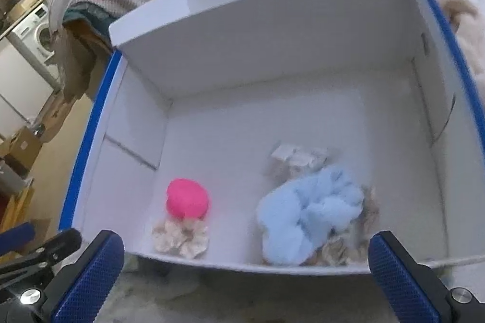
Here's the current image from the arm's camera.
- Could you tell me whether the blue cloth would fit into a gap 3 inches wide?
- Yes.
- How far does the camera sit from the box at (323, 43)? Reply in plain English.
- Approximately 11.6 inches.
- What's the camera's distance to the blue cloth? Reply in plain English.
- About 8.6 inches from the camera.
